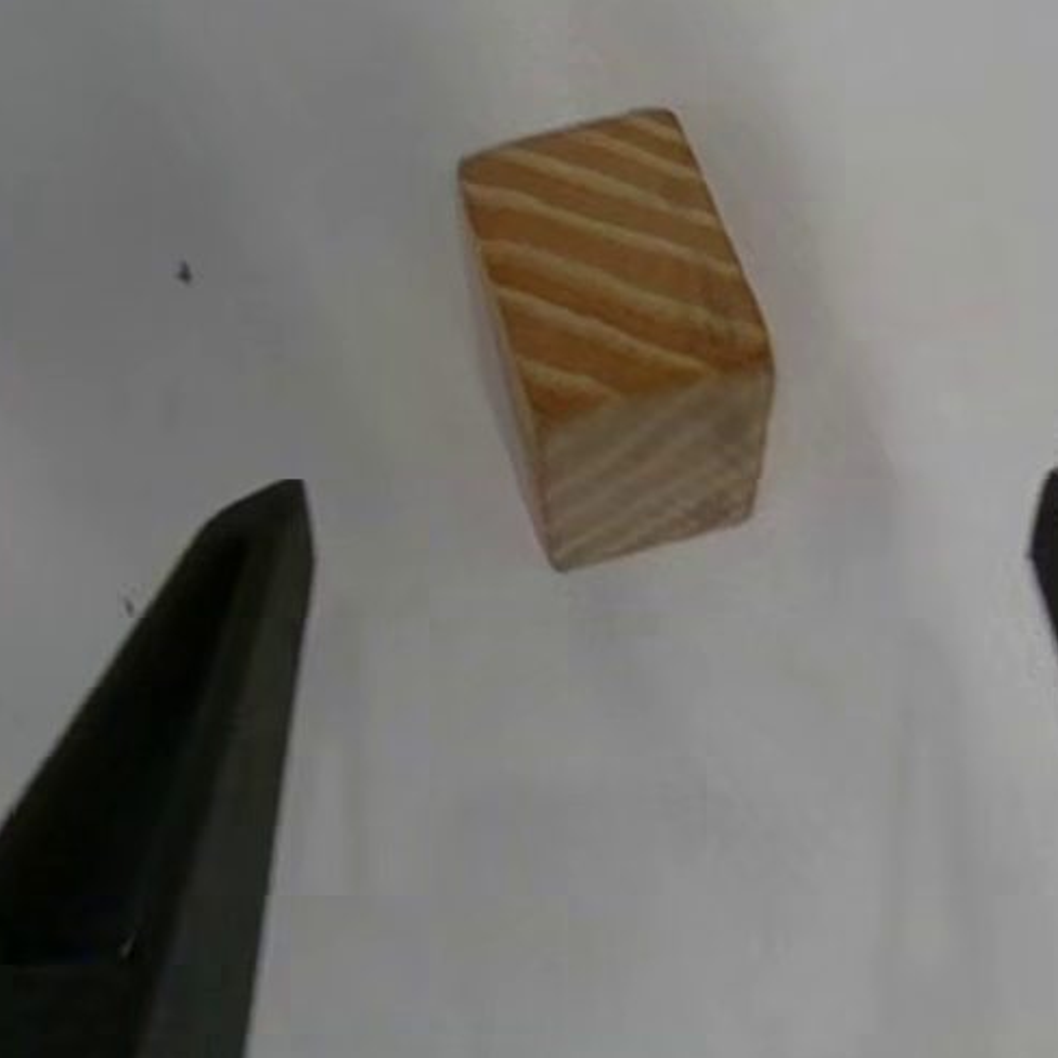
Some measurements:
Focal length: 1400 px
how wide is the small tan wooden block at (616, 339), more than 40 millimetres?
No.

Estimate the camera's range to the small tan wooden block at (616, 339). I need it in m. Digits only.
0.134

